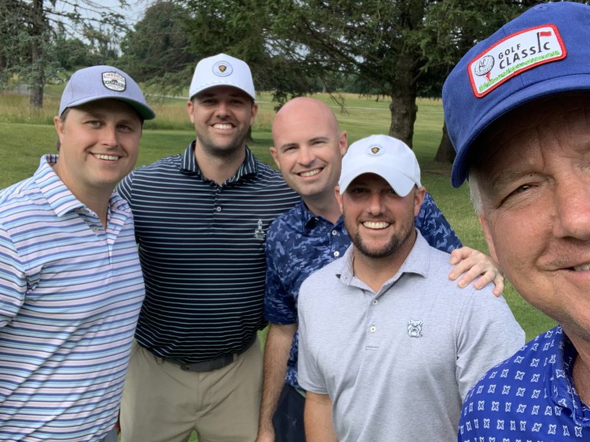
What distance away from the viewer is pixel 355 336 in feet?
7.86

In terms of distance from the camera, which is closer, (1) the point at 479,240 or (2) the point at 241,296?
(2) the point at 241,296

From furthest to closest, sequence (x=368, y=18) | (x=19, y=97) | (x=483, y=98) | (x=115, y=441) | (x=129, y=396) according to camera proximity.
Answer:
(x=19, y=97), (x=368, y=18), (x=129, y=396), (x=115, y=441), (x=483, y=98)

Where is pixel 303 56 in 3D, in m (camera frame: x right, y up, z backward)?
(0.23, 4.28, -18.42)

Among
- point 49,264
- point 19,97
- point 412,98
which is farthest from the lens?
point 19,97

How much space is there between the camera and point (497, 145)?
1.21m

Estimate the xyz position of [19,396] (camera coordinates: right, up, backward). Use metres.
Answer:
(-0.93, -0.59, -2.40)

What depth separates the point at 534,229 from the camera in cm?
118

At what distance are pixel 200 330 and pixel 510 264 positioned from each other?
233 centimetres

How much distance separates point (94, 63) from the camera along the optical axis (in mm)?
37260

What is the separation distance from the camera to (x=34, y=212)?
7.87 ft

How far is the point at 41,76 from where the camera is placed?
109ft

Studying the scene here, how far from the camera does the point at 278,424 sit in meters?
3.34

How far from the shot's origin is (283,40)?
1706cm

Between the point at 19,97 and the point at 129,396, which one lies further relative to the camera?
the point at 19,97

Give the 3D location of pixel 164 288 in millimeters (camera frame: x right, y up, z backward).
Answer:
(-607, -313, -3311)

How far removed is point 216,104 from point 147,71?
103 ft

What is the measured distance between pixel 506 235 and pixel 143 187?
2.42m

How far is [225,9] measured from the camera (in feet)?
55.6

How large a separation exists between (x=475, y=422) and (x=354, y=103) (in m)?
68.0

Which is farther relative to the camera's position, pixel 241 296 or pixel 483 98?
pixel 241 296

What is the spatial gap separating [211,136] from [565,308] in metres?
2.44

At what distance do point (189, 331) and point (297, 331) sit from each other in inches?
20.5
